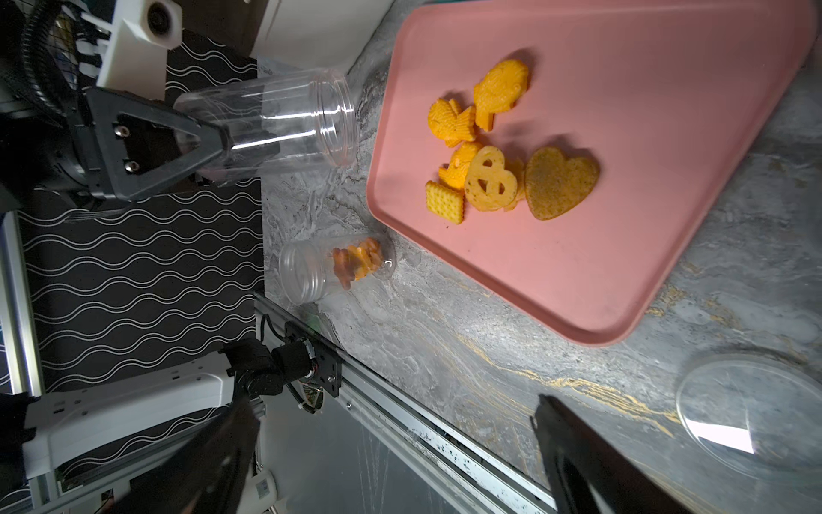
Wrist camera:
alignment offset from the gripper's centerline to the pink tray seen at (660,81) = 16.7 centimeters to the right; 9.7 centimeters up
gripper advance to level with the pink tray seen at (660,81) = 15.0 centimeters
